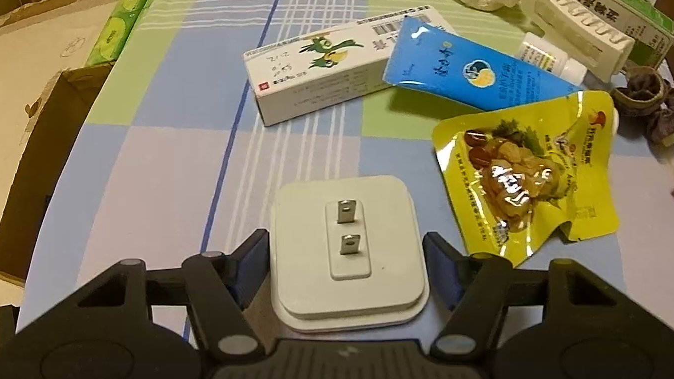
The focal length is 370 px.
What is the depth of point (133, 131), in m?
0.209
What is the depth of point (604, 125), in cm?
17.3
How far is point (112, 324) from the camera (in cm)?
5.7
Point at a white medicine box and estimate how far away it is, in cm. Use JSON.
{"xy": [328, 70], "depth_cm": 19.6}
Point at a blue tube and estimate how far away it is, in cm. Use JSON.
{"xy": [468, 70], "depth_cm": 19.7}
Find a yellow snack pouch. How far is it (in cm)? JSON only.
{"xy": [523, 175], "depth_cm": 16.5}
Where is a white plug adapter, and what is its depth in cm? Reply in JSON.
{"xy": [348, 230], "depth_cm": 14.1}
